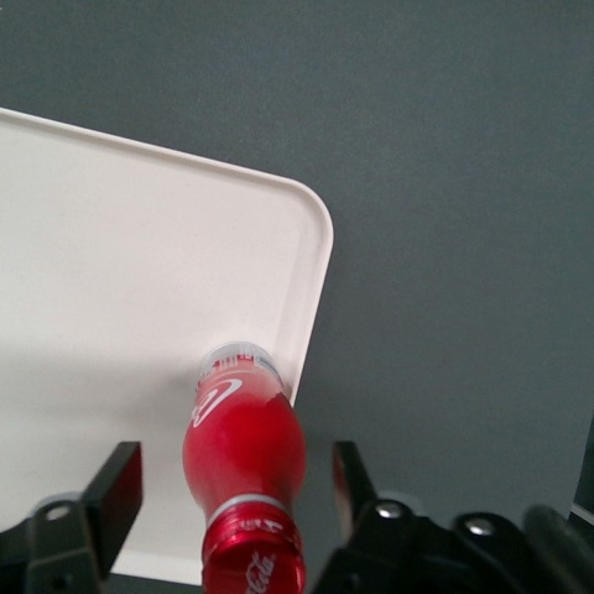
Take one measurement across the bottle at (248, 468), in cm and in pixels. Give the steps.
Real size ≈ 4.4 cm
Edge pixels: (185, 468), (303, 468)
Size in the image = 303 − 185 = 118 px
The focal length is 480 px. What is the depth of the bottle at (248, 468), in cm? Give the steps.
Distance = focal length × real size ÷ size in the image = 480 × 4.4 ÷ 118 = 17.9 cm
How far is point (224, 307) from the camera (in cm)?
29.1
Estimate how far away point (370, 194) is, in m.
0.29
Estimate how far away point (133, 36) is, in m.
0.27
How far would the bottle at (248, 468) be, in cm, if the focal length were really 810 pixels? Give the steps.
Distance = focal length × real size ÷ size in the image = 810 × 4.4 ÷ 118 = 30.2 cm
